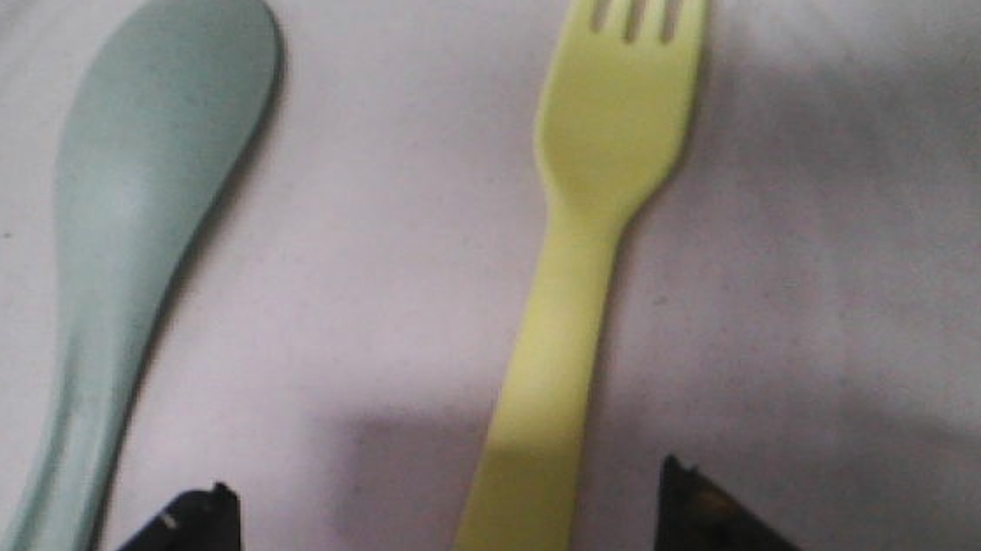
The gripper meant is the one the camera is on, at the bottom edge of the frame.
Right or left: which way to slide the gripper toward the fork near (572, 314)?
right
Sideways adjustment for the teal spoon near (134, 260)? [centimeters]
left 5.4 cm
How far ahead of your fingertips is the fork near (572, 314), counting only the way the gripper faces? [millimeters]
roughly 39 mm
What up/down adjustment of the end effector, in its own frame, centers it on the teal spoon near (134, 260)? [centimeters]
up 2.6 cm
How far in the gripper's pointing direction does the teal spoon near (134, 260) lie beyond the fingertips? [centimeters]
roughly 4.6 cm
